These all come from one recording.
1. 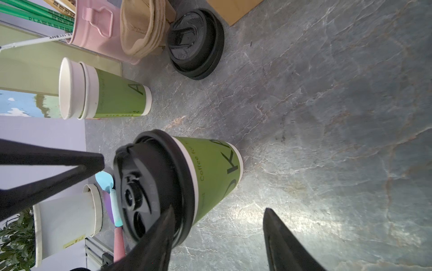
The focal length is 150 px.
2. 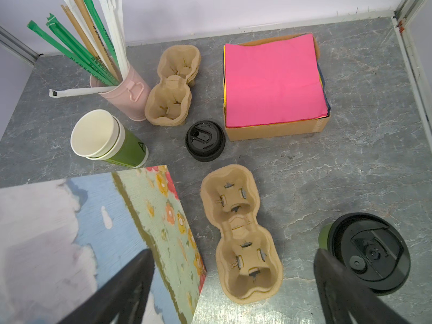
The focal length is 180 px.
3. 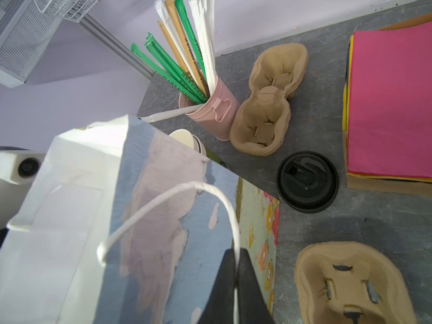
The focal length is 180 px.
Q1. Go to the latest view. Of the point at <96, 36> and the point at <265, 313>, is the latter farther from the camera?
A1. no

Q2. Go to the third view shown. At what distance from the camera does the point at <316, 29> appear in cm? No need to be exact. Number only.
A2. 36

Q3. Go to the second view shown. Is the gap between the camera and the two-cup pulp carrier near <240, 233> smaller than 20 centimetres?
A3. no

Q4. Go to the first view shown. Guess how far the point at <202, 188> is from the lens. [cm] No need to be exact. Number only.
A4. 11

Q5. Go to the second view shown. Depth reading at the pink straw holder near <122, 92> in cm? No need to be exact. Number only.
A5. 41

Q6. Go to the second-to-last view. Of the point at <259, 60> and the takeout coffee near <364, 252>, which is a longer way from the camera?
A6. point at <259, 60>

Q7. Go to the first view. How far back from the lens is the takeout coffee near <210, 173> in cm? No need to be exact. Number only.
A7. 12

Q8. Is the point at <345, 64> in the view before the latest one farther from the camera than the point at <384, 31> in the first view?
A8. yes

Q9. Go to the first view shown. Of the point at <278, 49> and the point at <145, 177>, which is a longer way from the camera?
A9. point at <278, 49>

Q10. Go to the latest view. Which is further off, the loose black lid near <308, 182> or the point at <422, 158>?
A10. loose black lid near <308, 182>

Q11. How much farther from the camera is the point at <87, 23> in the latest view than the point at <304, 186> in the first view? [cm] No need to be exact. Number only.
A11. 47

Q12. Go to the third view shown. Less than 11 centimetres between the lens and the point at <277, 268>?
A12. no

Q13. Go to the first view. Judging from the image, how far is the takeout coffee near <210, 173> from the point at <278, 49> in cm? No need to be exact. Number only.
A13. 15

